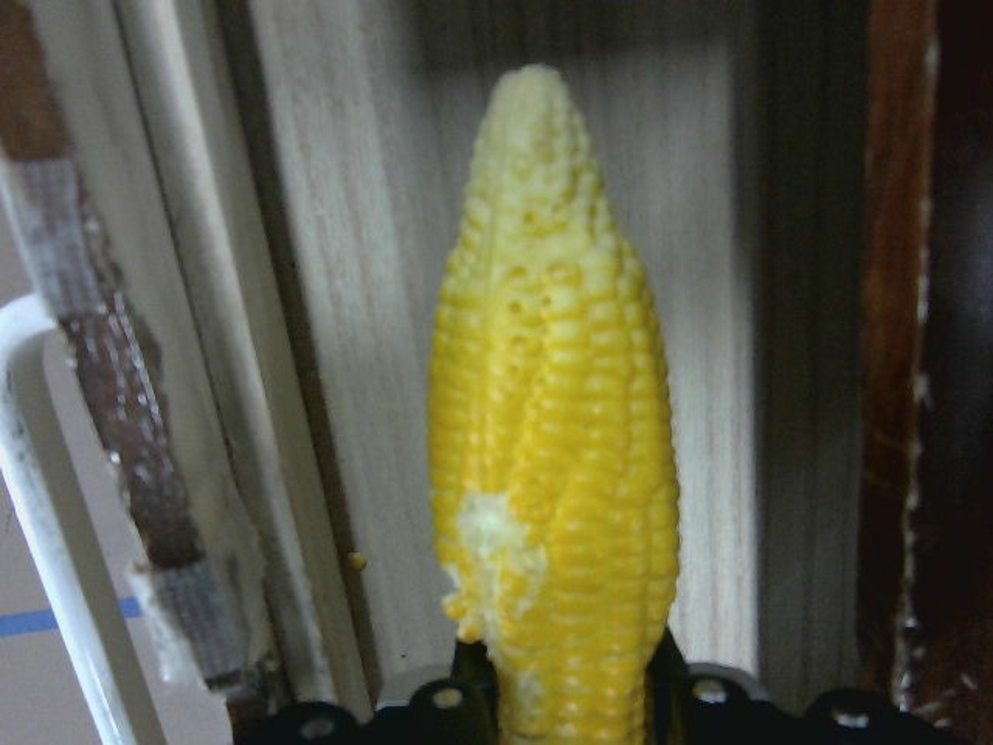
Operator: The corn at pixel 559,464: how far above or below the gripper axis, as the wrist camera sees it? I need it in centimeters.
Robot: Up by 4.8 cm
